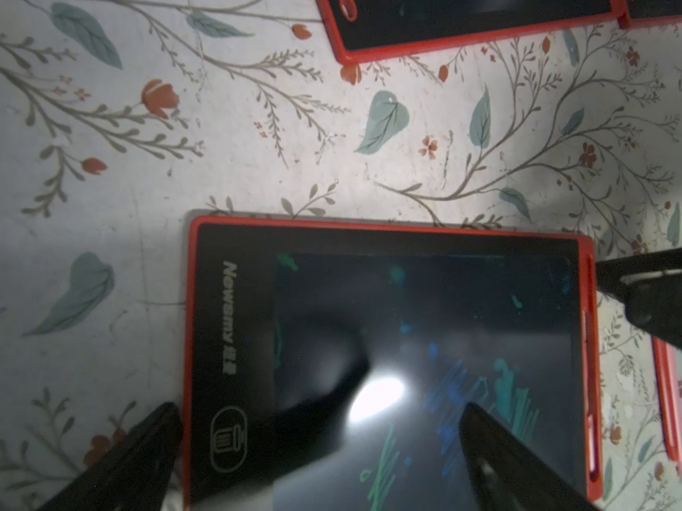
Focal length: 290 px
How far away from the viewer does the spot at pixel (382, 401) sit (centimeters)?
12.0

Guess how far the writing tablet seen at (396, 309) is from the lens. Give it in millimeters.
125

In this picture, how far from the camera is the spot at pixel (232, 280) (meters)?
0.098

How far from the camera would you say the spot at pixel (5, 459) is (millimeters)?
74

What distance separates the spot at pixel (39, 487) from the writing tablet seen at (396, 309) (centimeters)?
12.9

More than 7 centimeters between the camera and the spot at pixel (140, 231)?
yes

